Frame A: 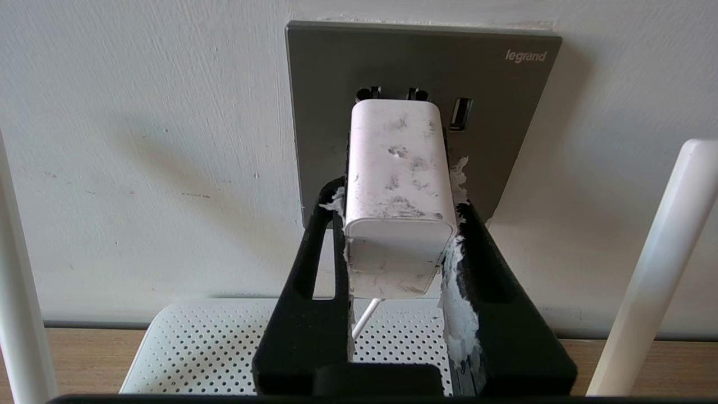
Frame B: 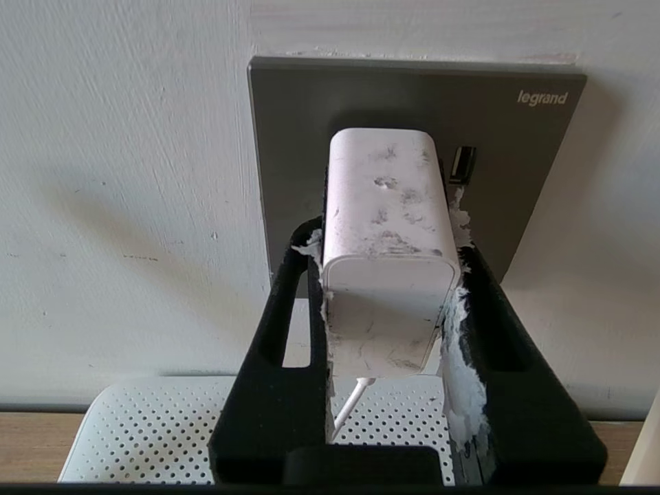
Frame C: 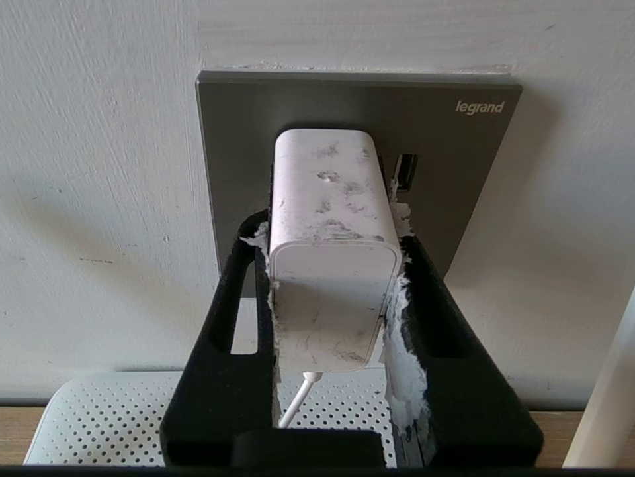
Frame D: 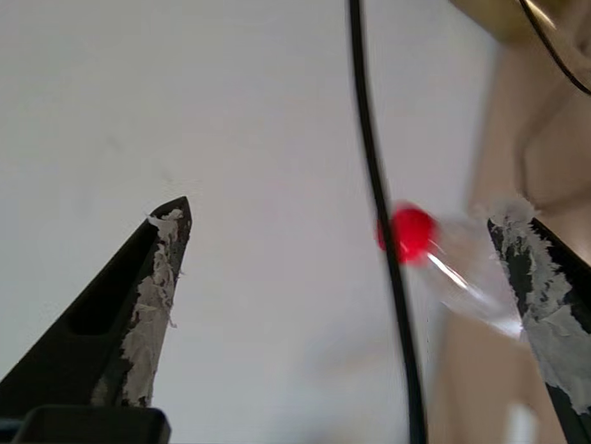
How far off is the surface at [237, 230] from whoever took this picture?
Roughly 41.9 cm from the viewpoint.

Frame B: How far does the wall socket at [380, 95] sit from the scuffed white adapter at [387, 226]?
~3.9 cm

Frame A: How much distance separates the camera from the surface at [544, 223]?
About 17.6 cm.

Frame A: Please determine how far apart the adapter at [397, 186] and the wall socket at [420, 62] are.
Best guess: 4.7 cm.

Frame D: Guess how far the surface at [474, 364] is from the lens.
It's roughly 42.2 cm from the lens.

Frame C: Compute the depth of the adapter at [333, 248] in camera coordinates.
It's about 9.5 cm away.

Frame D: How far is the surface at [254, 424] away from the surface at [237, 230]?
Around 18.6 cm.

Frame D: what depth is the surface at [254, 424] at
The camera is 38.8 cm from the surface at [254, 424].

